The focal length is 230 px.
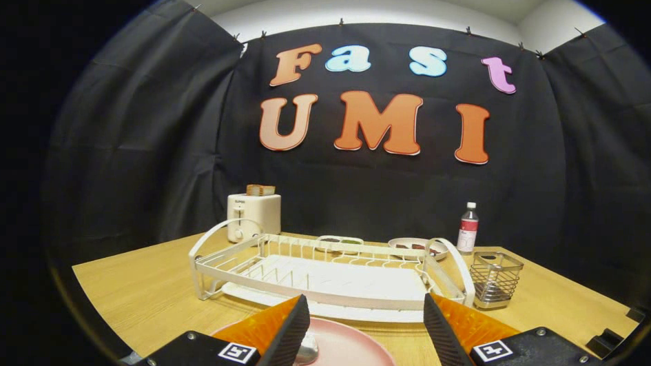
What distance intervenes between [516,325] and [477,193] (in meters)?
0.708

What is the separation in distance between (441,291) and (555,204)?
0.864m

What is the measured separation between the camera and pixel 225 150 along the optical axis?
1078mm

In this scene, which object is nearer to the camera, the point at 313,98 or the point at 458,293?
the point at 458,293

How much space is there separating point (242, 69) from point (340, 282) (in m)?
1.364

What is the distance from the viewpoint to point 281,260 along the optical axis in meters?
0.485

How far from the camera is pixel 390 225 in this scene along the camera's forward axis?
842 millimetres

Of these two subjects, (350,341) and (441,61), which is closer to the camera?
(350,341)

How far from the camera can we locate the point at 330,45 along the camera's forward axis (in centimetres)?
99.9

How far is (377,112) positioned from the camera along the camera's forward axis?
896mm

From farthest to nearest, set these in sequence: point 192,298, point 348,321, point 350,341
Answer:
point 192,298, point 348,321, point 350,341

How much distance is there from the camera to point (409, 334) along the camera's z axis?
220 millimetres

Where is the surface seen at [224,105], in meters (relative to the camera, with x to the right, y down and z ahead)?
(-0.578, -0.500, 1.105)

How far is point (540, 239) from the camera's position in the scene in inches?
24.03

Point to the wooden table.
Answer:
(146,293)

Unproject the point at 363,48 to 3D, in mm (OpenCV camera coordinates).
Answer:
(153, -798, 949)

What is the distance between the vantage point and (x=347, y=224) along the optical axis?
34.91 inches

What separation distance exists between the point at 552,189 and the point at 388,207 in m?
0.791
